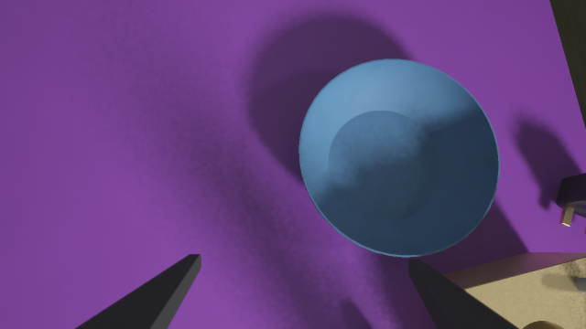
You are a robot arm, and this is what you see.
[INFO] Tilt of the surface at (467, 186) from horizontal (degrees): 51°
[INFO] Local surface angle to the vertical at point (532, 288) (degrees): 90°
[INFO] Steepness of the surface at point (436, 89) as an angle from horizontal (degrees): 63°
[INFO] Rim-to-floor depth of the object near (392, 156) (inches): 1.6 in
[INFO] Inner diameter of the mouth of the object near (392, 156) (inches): 5.9 in
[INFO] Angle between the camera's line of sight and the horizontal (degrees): 77°
